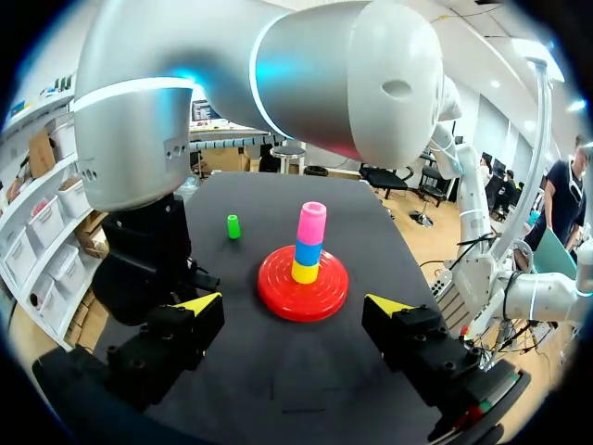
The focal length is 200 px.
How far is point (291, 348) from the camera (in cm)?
26.3
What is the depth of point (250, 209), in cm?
59.9
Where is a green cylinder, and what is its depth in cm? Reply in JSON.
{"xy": [232, 220], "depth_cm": 44.3}
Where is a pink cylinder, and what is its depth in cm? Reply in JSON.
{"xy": [313, 212], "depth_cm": 27.7}
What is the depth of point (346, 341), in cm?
27.6
